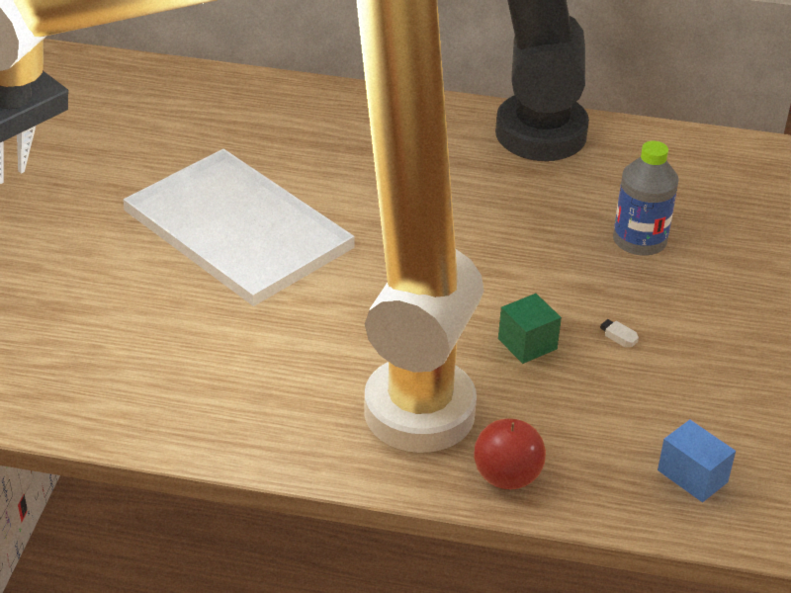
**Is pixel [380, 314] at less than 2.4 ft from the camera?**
No

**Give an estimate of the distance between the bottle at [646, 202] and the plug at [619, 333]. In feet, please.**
0.6 ft

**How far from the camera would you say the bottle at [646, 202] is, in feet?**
5.8 ft

